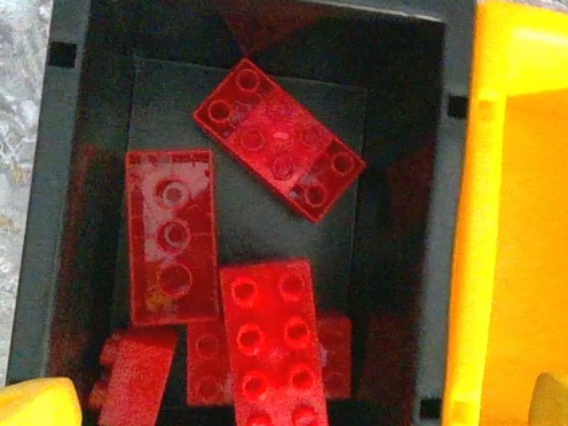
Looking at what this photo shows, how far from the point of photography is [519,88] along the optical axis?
0.670 ft

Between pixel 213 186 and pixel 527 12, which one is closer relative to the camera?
pixel 527 12

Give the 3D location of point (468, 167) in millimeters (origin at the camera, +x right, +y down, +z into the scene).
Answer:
(55, -14, 155)

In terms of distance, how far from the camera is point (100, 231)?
7.13 inches

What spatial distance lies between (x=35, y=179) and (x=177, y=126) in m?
0.09

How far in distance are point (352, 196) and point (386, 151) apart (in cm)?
3.6

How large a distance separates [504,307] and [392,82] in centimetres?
11.6

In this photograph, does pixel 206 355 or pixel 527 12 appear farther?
pixel 206 355

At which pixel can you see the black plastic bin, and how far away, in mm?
(62, 155), 139 mm

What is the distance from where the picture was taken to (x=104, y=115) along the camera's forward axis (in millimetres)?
171

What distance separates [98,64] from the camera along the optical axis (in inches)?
6.13

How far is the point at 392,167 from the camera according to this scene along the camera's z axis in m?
0.19

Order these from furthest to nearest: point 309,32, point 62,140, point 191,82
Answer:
point 191,82 → point 309,32 → point 62,140

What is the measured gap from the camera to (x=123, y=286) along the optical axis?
0.697 feet

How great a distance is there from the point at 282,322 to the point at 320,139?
0.07 m

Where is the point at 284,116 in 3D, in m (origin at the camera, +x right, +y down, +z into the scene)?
(0.000, -0.038, 0.204)

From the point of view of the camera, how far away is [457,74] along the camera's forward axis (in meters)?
0.15

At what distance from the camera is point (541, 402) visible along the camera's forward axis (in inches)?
3.48

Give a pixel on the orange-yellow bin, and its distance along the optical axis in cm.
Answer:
(529, 222), 23.7 cm
